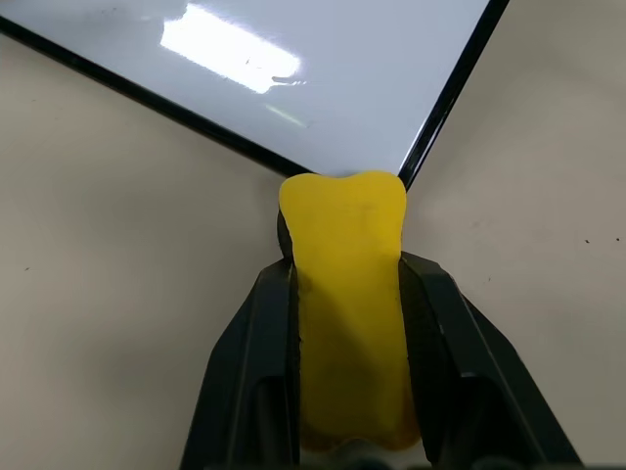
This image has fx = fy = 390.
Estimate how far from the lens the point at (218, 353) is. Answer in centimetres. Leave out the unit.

6.6

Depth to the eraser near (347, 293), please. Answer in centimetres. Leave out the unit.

8.8

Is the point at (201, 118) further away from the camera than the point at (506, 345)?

yes

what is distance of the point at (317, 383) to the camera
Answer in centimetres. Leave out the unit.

8.3

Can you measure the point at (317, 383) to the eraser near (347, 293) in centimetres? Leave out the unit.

2.1

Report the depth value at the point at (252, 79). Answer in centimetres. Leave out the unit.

10.5

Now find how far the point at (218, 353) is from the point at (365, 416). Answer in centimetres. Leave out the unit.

3.6

